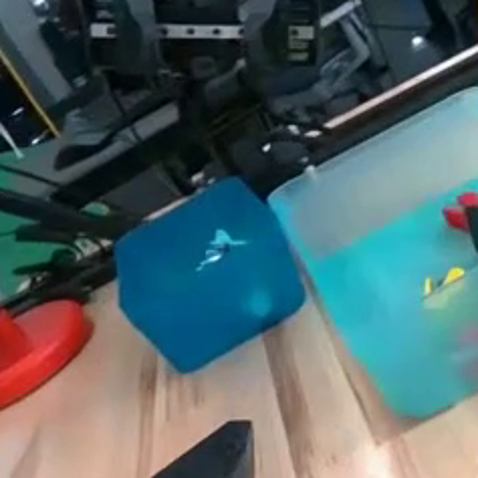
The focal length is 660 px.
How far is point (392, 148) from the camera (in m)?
0.514
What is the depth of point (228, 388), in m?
0.439
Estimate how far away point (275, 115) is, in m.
0.728
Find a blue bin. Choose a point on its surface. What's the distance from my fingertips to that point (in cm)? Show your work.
Where the fingertips would meet: at (374, 446), depth ~ 10.9 cm
Blue bin: at (210, 285), depth ~ 45.3 cm
Forward = object depth - fingertip depth = 45.3 - 10.9 = 34.4 cm
Right of the fingertips ~ -8.0 cm
Down from the fingertips ~ -5.3 cm
Total distance = sqrt(forward**2 + right**2 + down**2) = sqrt(34.4**2 + (-8.0)**2 + (-5.3)**2) = 35.7 cm
